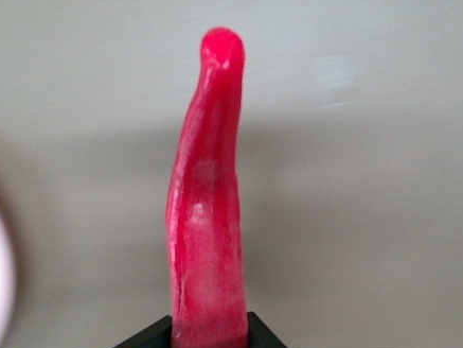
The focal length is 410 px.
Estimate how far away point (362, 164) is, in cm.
25.1
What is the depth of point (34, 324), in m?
0.287
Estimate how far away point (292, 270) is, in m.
0.270
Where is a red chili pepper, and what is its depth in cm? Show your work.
Position in the image: (203, 207)
Edge pixels: (167, 226), (239, 224)
Span in the image = √((239 - 167)² + (226 - 224)²) = 72 px
Real span ≈ 2.2 cm
Distance from the camera = focal length × real span / span in the image = 410 × 2.2 / 72 = 12.5 cm
